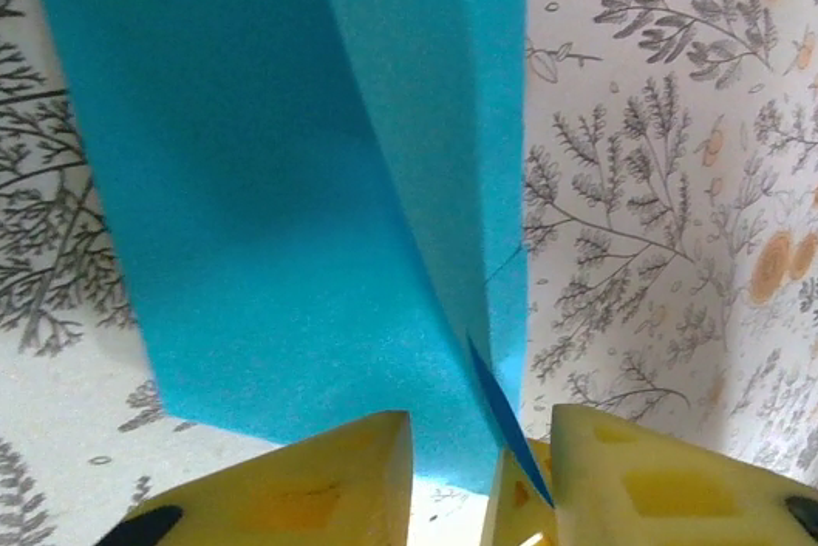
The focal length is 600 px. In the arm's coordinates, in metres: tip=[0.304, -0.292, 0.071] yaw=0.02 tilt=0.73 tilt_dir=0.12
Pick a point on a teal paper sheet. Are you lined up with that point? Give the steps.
Teal paper sheet: pixel (285, 291)
Where the gripper would land if lowered vertically: (330, 318)
Gap right in the picture: about -0.009 m
Gap up in the picture: about 0.009 m
Picture right, in the arm's axes = (cos(yaw), sin(yaw)) = (cos(0.02), sin(0.02)) = (1.000, 0.020)
Picture up, in the arm's axes = (-sin(yaw), cos(yaw)) = (-0.020, 1.000)
Move = gap right * picture right + gap up * picture up = -0.009 * (1.000, 0.020) + 0.009 * (-0.020, 1.000) = (-0.009, 0.009) m
Target = tip + move = (0.304, -0.292) + (-0.009, 0.009) = (0.295, -0.283) m
Length of the move = sqrt((-0.009)^2 + 0.009^2) = 0.013 m
Lined up (within 0.02 m)? 0.013 < 0.02, so yes
